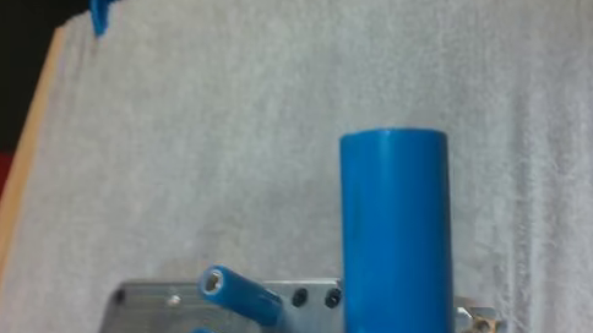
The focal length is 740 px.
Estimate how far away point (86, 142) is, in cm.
66.8
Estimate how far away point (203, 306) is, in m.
0.432
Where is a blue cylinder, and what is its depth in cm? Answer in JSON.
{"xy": [395, 169], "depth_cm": 10.1}
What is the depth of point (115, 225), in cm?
59.8
